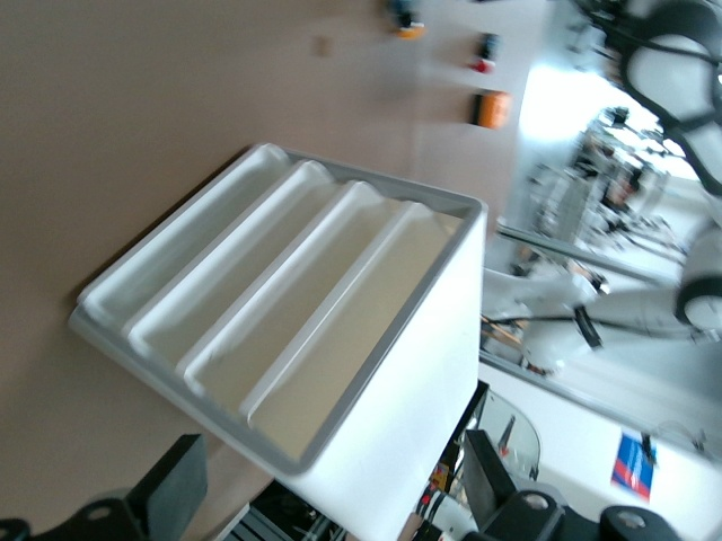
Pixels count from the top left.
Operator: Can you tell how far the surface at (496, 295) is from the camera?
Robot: The depth is 104.9 centimeters.
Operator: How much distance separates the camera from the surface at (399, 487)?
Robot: Approximately 47.7 centimeters.
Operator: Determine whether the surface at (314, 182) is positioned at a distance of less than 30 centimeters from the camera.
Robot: no
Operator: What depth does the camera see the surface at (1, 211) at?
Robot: Approximately 33.0 centimeters.
